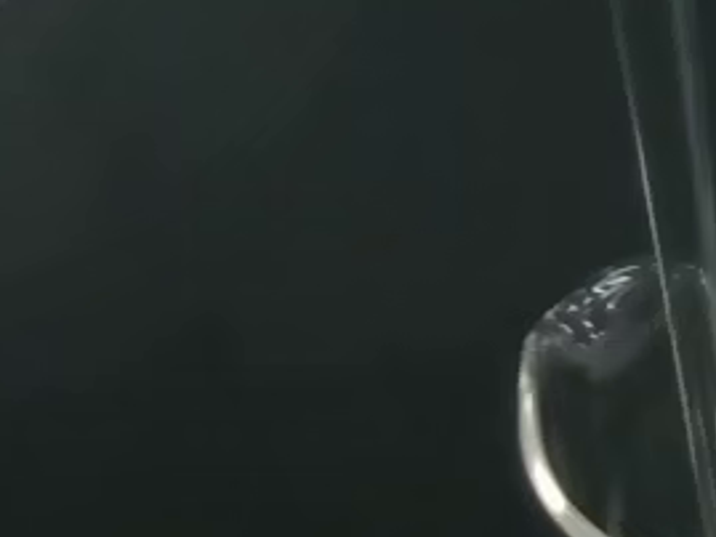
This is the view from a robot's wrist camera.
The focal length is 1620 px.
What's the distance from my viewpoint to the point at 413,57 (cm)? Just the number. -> 48.8
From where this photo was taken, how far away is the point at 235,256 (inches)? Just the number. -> 17.6
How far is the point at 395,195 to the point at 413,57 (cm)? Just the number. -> 5.8
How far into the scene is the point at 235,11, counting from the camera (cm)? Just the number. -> 52.8
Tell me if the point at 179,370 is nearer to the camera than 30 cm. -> nope
